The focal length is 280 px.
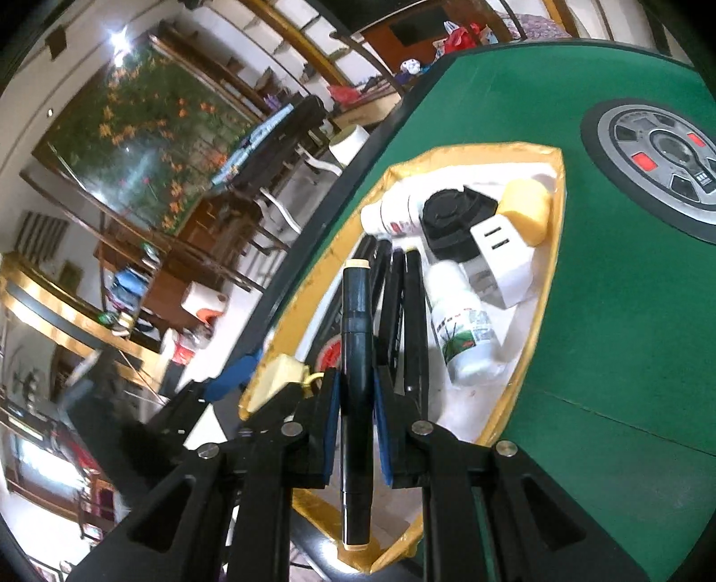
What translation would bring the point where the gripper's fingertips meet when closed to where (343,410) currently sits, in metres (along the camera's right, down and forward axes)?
(-0.007, 0.012, -0.012)

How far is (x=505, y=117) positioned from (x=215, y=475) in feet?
1.34

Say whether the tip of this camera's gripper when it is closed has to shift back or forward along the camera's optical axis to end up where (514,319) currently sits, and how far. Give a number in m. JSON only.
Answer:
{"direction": "forward", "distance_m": 0.027}

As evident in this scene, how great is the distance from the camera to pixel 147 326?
2376 millimetres

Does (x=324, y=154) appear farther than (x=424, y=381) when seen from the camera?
Yes

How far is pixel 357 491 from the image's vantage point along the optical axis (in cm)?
10.6

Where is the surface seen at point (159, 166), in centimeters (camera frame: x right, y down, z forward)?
(-204.4, -140.9, 207.8)

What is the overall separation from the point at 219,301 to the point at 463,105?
250.0 cm

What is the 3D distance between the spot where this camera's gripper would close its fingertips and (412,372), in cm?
5.0

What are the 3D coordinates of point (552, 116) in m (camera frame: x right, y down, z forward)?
(0.231, -0.217, 0.205)

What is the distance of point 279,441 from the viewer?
7.4 cm

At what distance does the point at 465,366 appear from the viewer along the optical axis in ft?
0.45

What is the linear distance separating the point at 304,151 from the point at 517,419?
200.5 centimetres

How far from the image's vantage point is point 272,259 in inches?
80.78

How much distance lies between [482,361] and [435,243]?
10.6cm

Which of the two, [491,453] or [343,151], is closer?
[491,453]

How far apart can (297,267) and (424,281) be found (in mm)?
188

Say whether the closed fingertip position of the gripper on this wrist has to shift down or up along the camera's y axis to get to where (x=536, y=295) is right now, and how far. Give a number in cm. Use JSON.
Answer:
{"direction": "up", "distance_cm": 4.1}

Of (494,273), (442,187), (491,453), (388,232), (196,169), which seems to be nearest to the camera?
(491,453)

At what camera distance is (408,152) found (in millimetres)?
330

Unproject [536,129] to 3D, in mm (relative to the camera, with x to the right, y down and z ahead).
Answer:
(202, -193, 214)

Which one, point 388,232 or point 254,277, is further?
point 254,277

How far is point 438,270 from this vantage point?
182mm

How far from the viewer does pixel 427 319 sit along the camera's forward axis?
19.4cm

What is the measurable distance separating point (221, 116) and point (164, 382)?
2880mm

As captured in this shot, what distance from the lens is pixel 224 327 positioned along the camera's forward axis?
87.70 inches

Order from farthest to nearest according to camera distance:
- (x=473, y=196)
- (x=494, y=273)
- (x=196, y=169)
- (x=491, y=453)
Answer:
1. (x=196, y=169)
2. (x=473, y=196)
3. (x=494, y=273)
4. (x=491, y=453)
